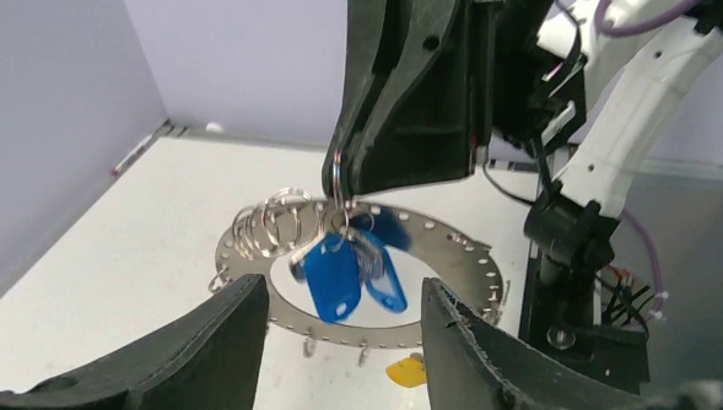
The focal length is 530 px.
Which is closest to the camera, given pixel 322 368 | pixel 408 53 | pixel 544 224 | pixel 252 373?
pixel 252 373

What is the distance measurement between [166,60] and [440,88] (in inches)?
35.26

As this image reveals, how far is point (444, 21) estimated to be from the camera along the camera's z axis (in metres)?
0.237

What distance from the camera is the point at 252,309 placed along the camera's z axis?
0.125 meters

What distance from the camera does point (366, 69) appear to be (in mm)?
241

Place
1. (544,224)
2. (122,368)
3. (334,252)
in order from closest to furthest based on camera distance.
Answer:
(122,368) → (334,252) → (544,224)

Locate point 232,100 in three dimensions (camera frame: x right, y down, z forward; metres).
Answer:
(-0.246, -0.199, 1.020)

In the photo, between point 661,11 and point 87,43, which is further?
point 87,43

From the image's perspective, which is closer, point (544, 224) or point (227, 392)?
point (227, 392)

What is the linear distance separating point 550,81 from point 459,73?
0.135 metres

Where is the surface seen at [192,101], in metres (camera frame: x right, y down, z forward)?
(-0.336, -0.204, 1.058)

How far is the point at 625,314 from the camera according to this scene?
0.613 metres

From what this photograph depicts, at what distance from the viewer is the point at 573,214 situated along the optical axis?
1.770 feet

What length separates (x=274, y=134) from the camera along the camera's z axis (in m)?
1.038

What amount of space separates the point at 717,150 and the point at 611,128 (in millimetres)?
384

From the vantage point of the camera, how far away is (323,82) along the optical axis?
3.048 feet

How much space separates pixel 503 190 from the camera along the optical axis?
2.554 ft

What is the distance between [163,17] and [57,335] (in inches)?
22.58

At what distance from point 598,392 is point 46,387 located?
0.076m

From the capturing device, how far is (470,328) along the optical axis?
101 millimetres

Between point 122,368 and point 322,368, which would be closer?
point 122,368

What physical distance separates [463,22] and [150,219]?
72.0cm

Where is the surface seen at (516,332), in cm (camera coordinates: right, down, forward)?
(18.2, 15.0, 62.0)
